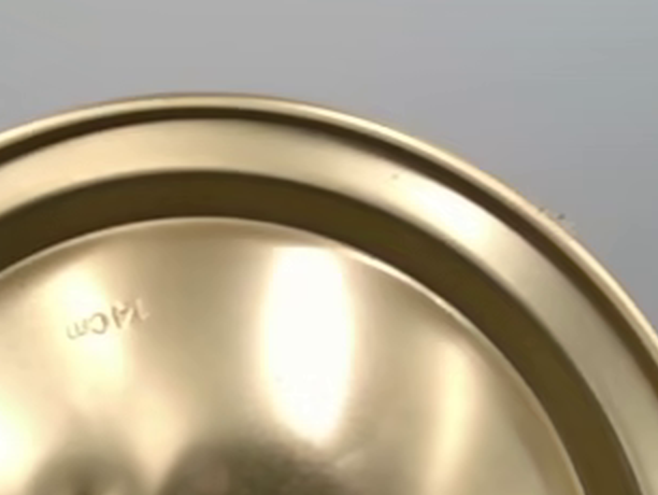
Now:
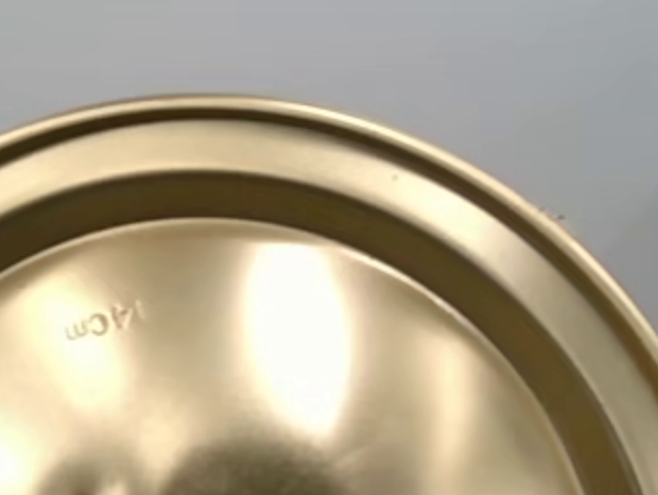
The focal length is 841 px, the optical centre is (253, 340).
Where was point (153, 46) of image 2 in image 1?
[284, 53]
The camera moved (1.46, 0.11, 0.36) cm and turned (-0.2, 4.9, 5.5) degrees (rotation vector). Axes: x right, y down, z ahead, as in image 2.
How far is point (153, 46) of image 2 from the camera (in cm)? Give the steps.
In image 1: (284, 53)
Lens distortion: small
Without the rotation = (284, 53) rotated by (0.2, -4.9, -5.5) degrees = (184, 51)
Disparity in x = 184 - 153 = 31 px
Pixels from centre = 184 - 253 = -69 px
Depth = (focal length · move right - pixels from centre · move ahead) / disparity = (841 · 1.46 - (-69) · 0.36) / 31 = (1227.86 - (-24.84)) / 31 = 1252.7 / 31 = 40.4 cm
